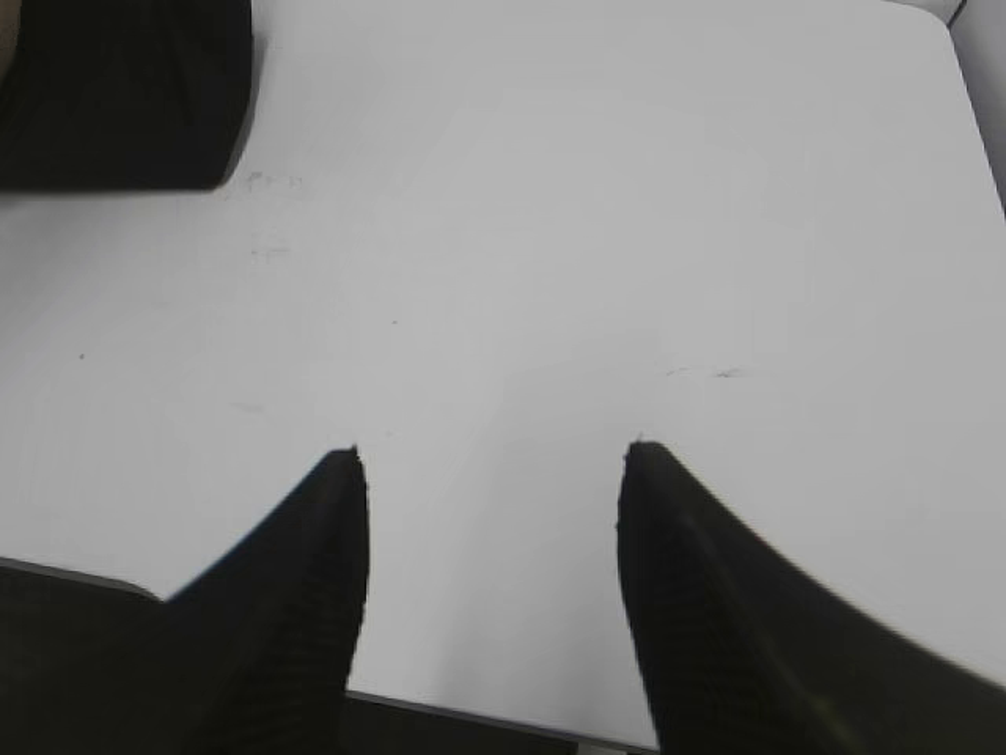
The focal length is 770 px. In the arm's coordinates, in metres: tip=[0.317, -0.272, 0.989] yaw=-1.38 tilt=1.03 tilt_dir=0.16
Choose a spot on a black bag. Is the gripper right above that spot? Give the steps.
Black bag: pixel (118, 95)
Going straight down, the gripper lands at: (459, 728)
Error right in the picture ~ -0.178 m
Error up in the picture ~ 0.282 m
Picture right, in the arm's axes = (cos(yaw), sin(yaw)) = (cos(-1.38), sin(-1.38)) = (0.190, -0.982)
Picture up, in the arm's axes = (-sin(yaw), cos(yaw)) = (0.982, 0.190)
Move = error right * picture right + error up * picture up = -0.178 * (0.190, -0.982) + 0.282 * (0.982, 0.190) = (0.243, 0.228) m
Target = tip + move = (0.317, -0.272) + (0.243, 0.228) = (0.560, -0.044) m
Distance to move = sqrt(0.243**2 + 0.228**2) = 0.333 m
Lined up (within 0.02 m)? 0.333 >= 0.02, so no
